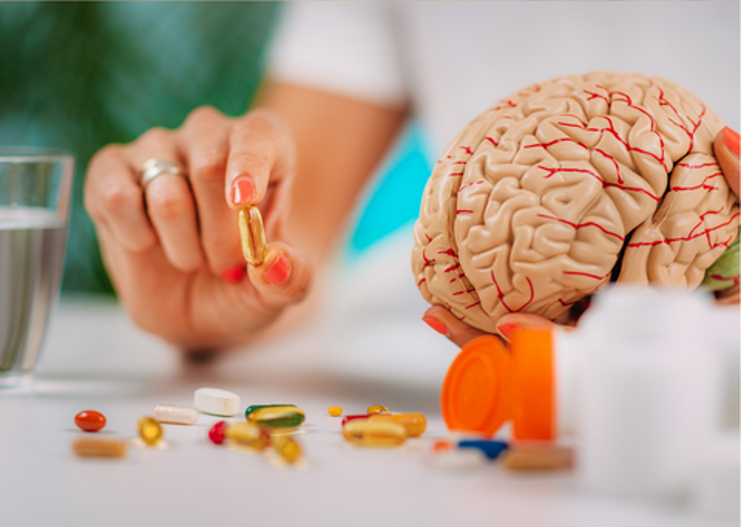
Q1. need width of the pill held between fingers near (x=252, y=235)
Tell me briefly.
A1. Around 1.0 cm, I'd say.

Q2. How wide do my fingers need to spread to hold the yellow gel capsule near (x=374, y=433)? Tell me briefly.
A2. Somewhere near 0.9 cm.

Q3. Give me the longest visible dimension of the green capsule near (x=278, y=416). Tell me briefly.
A3. Around 2.1 cm long.

Q4. Estimate depth: the green capsule near (x=278, y=416). Answer in a sentence.
A4. It's about 40.8 cm away.

Q5. Which is farther out, the pill held between fingers near (x=252, y=235) or the orange bottle cap near (x=533, y=385)? Tell me briefly.
A5. The pill held between fingers.

Q6. Give the 3D distance separating the pill held between fingers near (x=252, y=235) and the scattered pill near (x=537, y=458). Tell me briefly.
A6. About 17.2 cm.

Q7. Could you tell me the width of the scattered pill near (x=537, y=458)? Tell me briefly.
A7. Around 0.8 cm, I'd say.

